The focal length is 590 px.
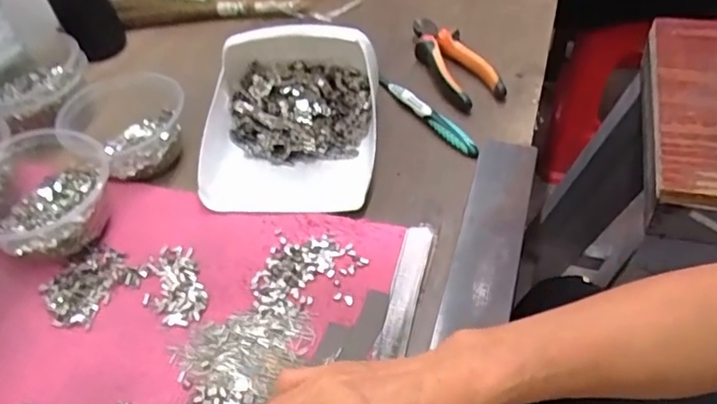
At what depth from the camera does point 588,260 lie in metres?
1.11

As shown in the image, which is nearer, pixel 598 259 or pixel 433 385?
pixel 433 385

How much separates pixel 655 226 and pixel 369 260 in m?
0.31

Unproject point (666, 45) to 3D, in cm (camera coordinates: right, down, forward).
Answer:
(35.4, -18.0, 68.1)

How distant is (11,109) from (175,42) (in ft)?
0.72

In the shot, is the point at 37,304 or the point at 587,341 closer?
the point at 587,341

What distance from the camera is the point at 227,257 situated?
1.534 feet

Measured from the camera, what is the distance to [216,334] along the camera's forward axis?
41.9cm

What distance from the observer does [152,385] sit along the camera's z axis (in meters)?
0.40

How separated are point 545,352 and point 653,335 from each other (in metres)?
0.06

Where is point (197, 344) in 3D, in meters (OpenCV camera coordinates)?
(-0.114, 0.101, 0.417)

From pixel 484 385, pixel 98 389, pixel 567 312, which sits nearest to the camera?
pixel 484 385

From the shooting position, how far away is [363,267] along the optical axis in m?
0.45

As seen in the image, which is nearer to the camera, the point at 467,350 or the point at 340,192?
the point at 467,350

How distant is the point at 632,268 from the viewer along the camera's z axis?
2.047 feet

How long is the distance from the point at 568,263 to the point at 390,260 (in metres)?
0.77

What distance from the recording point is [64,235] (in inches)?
18.07

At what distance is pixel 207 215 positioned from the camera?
50.0 centimetres

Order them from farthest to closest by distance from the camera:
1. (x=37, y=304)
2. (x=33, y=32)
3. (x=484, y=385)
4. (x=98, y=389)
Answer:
(x=33, y=32), (x=37, y=304), (x=98, y=389), (x=484, y=385)

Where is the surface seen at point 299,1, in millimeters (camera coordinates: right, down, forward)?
(-72, -243, 724)

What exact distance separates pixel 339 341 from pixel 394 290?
5.6 centimetres

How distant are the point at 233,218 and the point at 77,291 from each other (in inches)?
5.17

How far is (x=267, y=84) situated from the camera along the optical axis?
56.2cm
